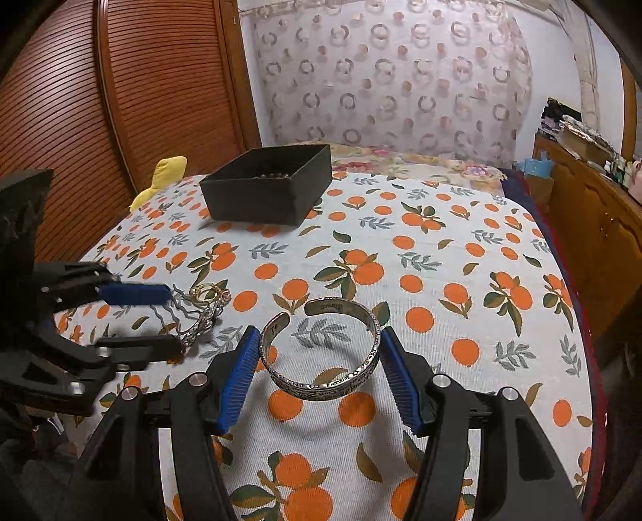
Pixel (x=466, y=380) lies at roughly twelve centimetres from the camera.
In camera coordinates, pixel (x=403, y=124) has a depth of one hundred sixty-six centimetres.
Pixel (x=423, y=364) and pixel (x=466, y=380) are seven centimetres apart.
The image puts pixel (x=498, y=169) at a depth of one hundred two centimetres.
Pixel (x=427, y=466) is at a depth of four centimetres.
The 3D distance between pixel (x=427, y=466) and pixel (x=498, y=169) comes to one hundred fifty centimetres.
Pixel (x=218, y=297) is at a depth of twenty centimetres.
